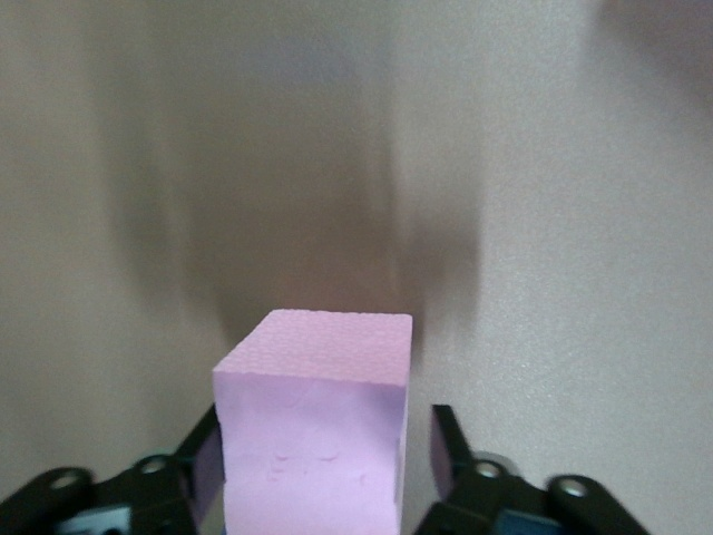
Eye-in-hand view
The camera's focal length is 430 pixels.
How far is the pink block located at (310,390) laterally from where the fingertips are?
Left by 0.4 cm.

